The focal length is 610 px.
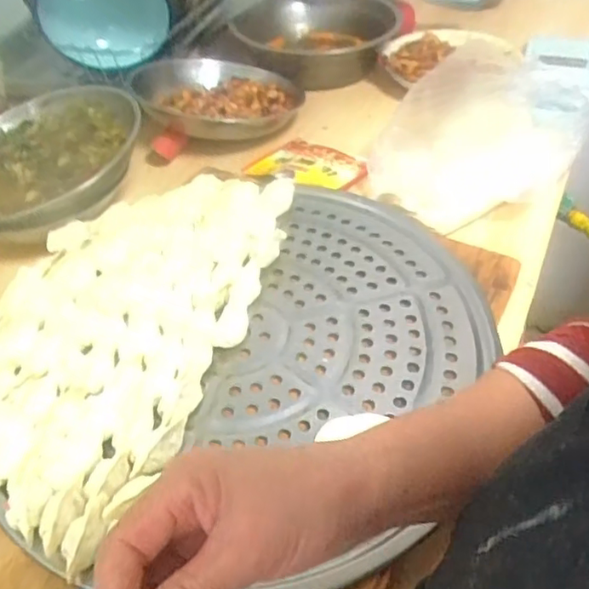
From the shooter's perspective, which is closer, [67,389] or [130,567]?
[130,567]

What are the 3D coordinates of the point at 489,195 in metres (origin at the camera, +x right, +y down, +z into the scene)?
(0.205, -0.104, 0.638)

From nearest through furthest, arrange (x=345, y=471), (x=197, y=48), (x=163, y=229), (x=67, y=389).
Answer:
(x=345, y=471) → (x=67, y=389) → (x=163, y=229) → (x=197, y=48)

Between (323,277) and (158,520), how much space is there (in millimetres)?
343

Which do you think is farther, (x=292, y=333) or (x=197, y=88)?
(x=197, y=88)

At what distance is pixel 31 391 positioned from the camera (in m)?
0.454

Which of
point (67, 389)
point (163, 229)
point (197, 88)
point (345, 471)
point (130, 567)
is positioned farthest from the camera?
point (197, 88)

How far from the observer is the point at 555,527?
0.185 metres

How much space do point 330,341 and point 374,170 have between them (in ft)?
0.884

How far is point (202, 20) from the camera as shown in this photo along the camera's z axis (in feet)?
3.320

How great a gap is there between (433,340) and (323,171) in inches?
10.61

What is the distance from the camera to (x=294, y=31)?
1.018 metres

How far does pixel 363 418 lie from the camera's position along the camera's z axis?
1.469 feet

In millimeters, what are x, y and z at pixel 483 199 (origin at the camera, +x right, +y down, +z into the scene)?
(200, -100, 642)

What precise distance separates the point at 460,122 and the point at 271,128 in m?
0.255

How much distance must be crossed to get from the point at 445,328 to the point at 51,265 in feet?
1.180

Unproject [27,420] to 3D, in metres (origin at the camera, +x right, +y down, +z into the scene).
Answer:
(-0.192, 0.091, 0.437)

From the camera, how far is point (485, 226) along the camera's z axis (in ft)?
2.121

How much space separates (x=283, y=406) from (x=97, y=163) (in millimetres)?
353

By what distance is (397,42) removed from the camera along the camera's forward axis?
931 mm

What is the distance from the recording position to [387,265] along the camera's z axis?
0.563 meters

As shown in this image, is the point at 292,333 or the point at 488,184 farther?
the point at 488,184

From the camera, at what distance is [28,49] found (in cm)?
90.5
